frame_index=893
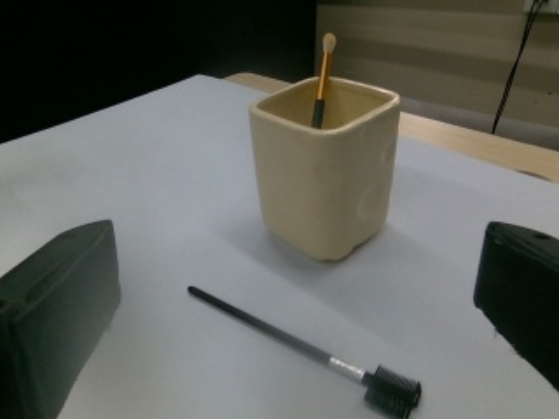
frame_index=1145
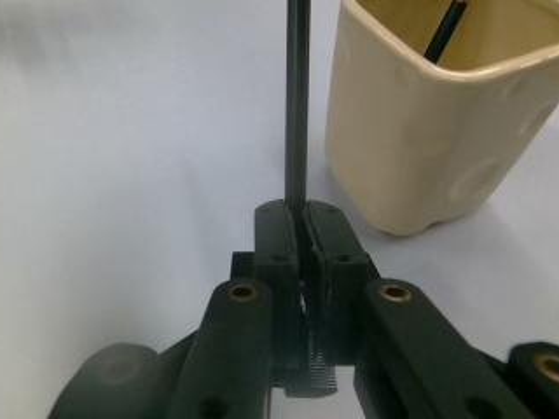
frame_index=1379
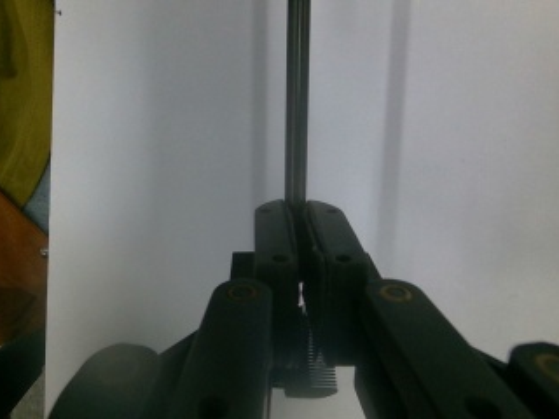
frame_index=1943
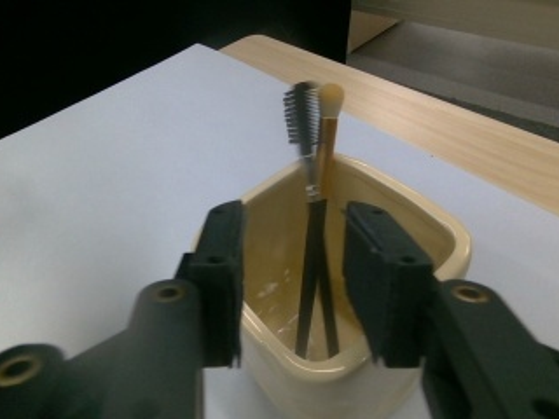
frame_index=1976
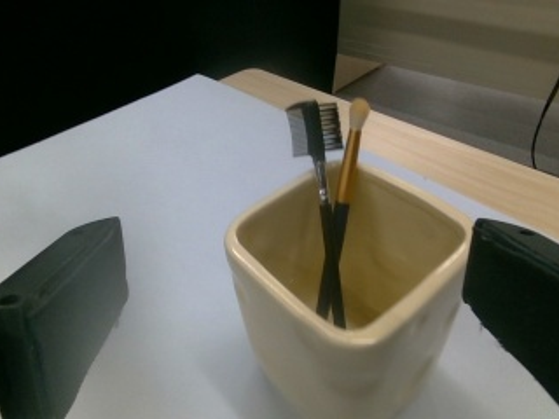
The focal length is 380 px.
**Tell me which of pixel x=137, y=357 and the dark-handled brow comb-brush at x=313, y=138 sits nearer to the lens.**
dark-handled brow comb-brush at x=313, y=138

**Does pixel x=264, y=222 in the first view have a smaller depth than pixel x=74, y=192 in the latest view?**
yep

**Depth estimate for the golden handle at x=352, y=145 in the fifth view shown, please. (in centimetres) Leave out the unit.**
18.0

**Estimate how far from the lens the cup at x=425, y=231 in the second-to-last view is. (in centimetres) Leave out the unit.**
14.8

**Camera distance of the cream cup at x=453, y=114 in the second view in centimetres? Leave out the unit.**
14.4

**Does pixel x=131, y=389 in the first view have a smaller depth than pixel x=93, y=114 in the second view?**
yep

